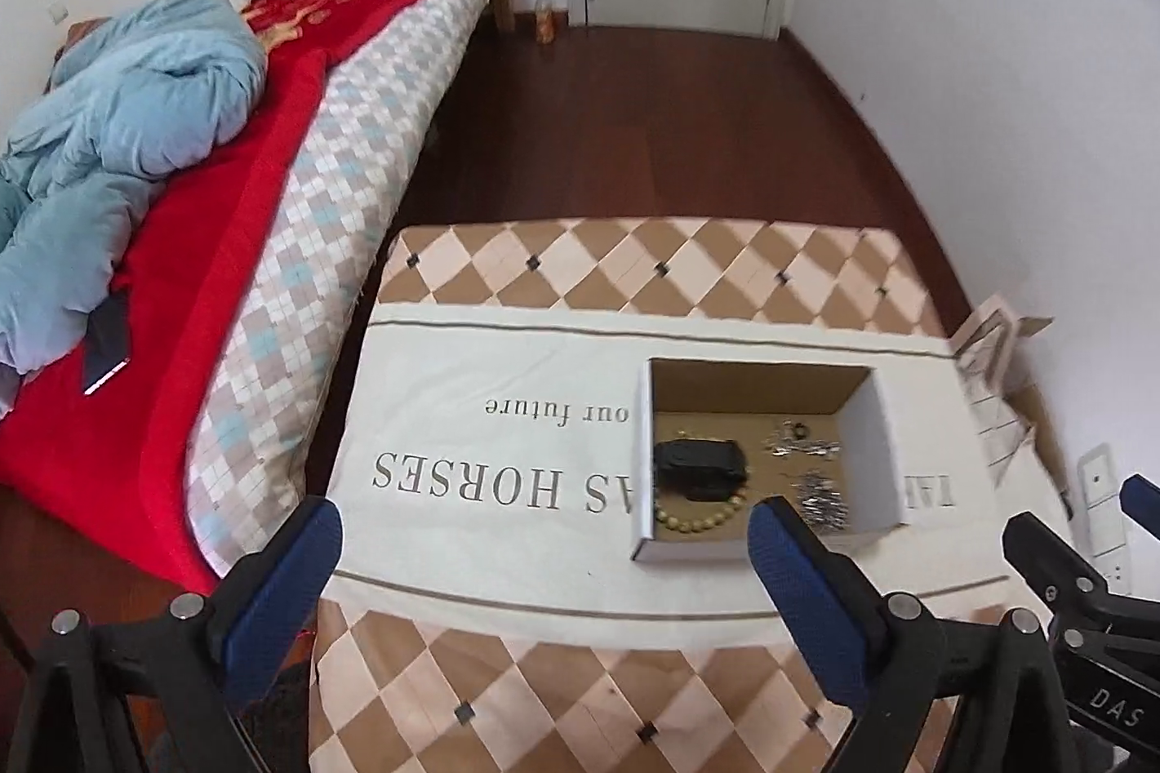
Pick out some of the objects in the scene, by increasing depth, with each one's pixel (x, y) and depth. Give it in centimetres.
1. black object: [697, 470]; 30.1 cm
2. open cardboard box: [748, 404]; 35.6 cm

